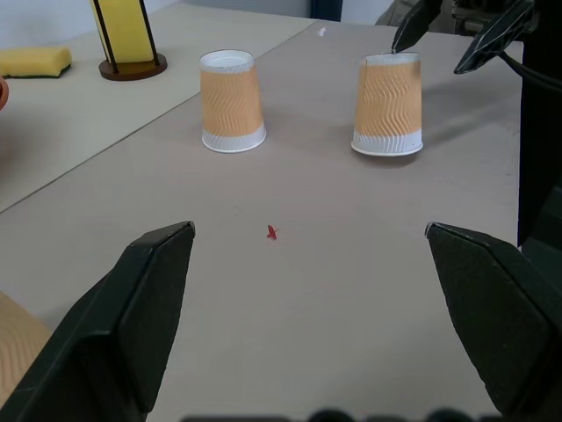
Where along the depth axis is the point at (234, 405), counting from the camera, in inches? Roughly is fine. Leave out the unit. 7
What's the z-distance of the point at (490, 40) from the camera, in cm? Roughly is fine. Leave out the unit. 28
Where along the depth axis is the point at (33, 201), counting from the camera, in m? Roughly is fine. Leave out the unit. 0.30
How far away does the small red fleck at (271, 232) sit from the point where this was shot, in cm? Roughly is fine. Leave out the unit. 27
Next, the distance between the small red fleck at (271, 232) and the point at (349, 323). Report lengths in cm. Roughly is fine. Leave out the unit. 9
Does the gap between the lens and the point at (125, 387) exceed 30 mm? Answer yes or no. Yes
